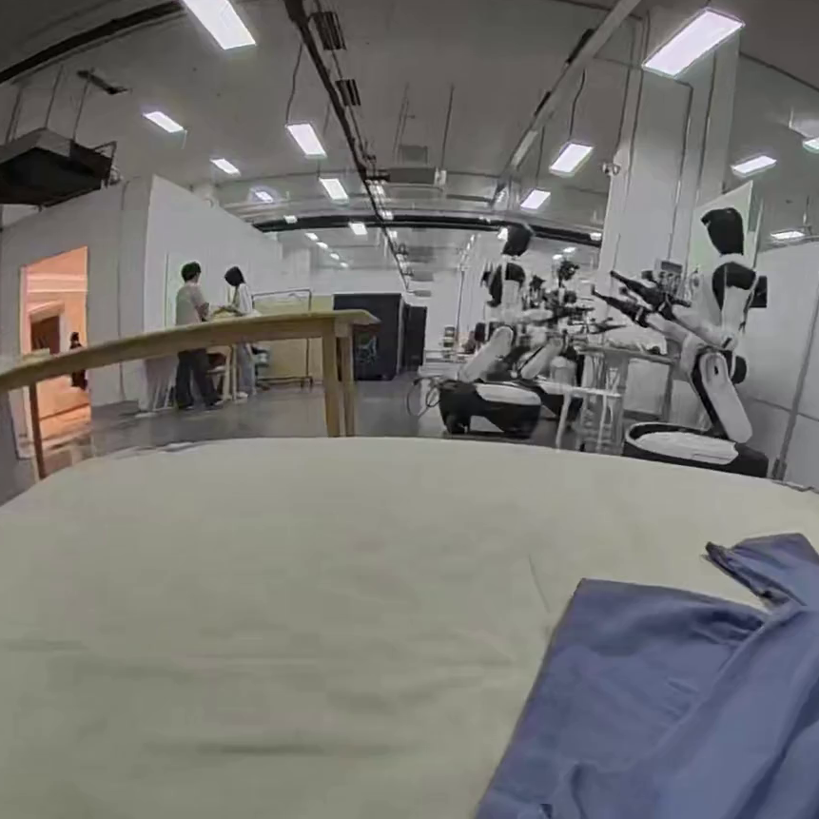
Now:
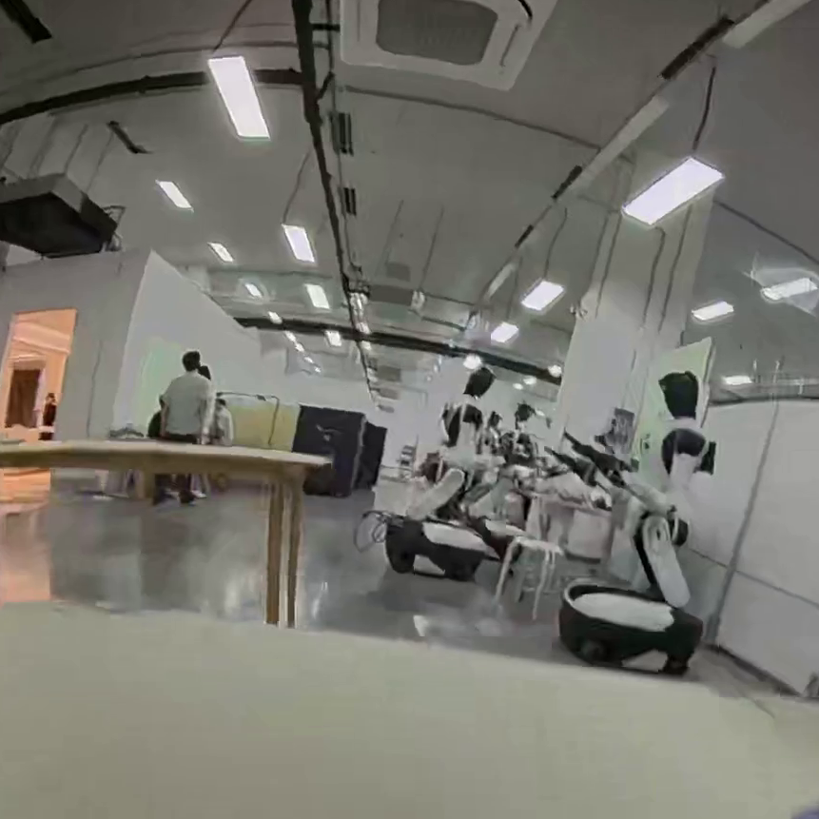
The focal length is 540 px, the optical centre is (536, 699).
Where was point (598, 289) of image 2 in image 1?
[629, 145]
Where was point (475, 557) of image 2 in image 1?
[532, 414]
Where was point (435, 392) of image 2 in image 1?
[471, 268]
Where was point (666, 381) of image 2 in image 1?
[709, 218]
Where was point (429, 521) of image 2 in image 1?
[481, 383]
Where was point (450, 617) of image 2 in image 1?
hidden
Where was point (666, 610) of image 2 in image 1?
[730, 445]
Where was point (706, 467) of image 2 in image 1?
[759, 302]
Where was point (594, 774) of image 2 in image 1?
[666, 511]
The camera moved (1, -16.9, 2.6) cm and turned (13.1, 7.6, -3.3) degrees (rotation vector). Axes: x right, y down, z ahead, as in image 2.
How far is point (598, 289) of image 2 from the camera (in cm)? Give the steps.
In image 1: (629, 145)
Lens distortion: too large to triangulate
Depth: about 482.8 cm
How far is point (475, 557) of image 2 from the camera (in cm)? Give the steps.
In image 1: (532, 414)
Lens distortion: too large to triangulate
Depth: about 369.6 cm
